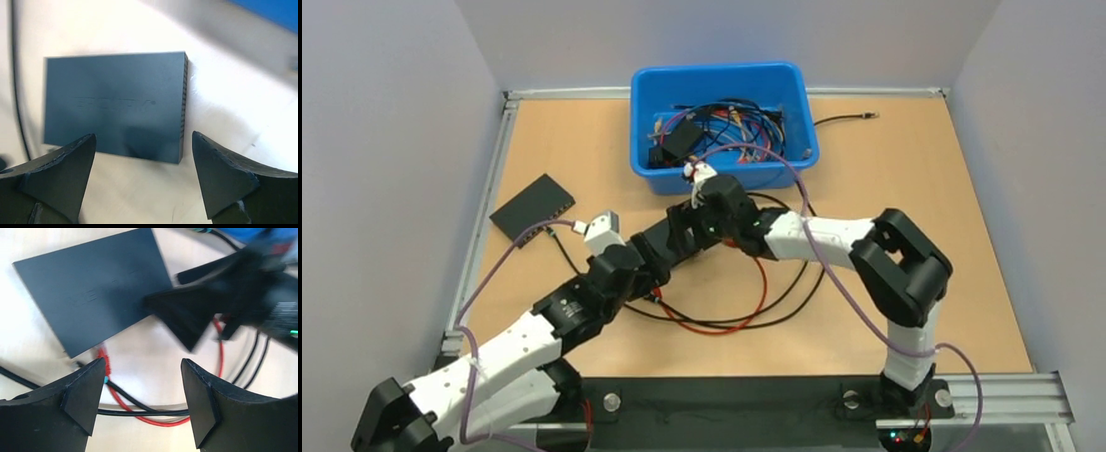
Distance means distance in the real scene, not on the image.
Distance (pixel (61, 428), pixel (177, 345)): 0.220 m.
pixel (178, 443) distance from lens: 0.291 m.
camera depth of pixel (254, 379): 0.397 m.
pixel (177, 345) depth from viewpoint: 0.281 m.
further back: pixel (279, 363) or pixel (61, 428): Pixel (279, 363).
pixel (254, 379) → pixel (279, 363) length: 0.113 m.
